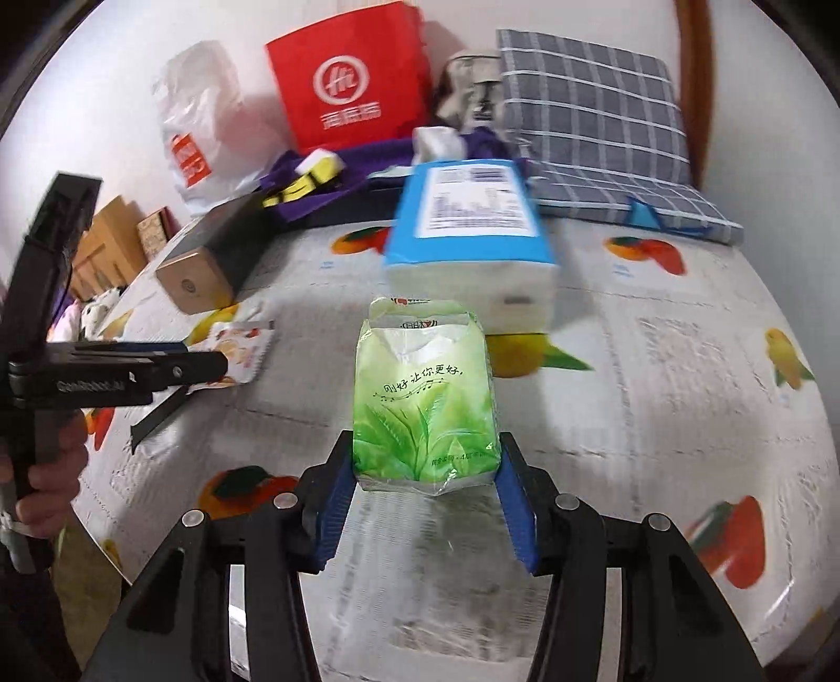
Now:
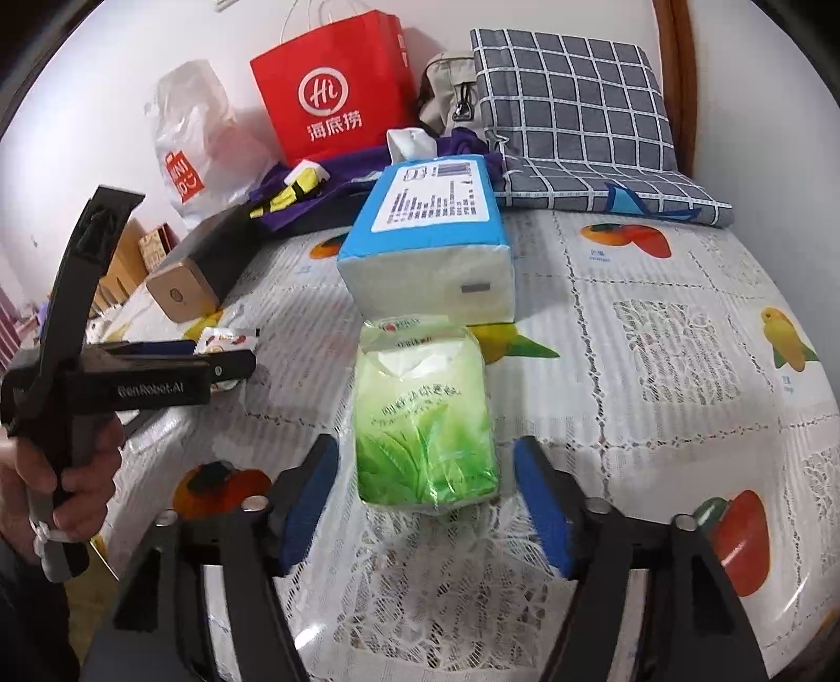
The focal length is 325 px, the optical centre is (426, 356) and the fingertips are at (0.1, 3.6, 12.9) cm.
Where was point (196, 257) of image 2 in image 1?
[211, 246]
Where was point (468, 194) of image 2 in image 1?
[509, 205]
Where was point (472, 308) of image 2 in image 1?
[511, 319]
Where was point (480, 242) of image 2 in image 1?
[528, 258]
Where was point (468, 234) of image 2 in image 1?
[516, 249]
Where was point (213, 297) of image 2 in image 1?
[228, 289]
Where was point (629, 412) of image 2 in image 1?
[652, 424]
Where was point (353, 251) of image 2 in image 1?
[399, 257]
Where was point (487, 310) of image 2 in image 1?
[524, 322]
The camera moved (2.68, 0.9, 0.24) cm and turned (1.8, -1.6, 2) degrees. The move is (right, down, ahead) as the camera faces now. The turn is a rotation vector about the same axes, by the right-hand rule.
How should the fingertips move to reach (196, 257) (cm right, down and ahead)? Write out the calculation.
Match in image 1: (211, 246)
Lens distortion: too large to triangulate
Depth by eye ≈ 23.0 cm
Right of the camera ≈ -20.9 cm
Down from the camera ≈ -9.1 cm
Offset = (right, down, depth) - fingertips = (-20.9, -9.1, 23.0) - (0.1, 3.6, 12.9) = (-21.0, -12.7, 10.1) cm
Between the fingers? no
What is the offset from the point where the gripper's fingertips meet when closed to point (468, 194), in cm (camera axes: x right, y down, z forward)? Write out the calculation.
Match in image 1: (509, 205)
Lens distortion: too large to triangulate
Depth by eye ≈ 17.8 cm
Right of the camera ≈ 2.5 cm
Down from the camera ≈ -9.8 cm
Offset = (right, down, depth) - fingertips = (2.5, -9.8, 17.8) - (0.1, 3.6, 12.9) = (2.4, -13.4, 4.9) cm
Between the fingers? no
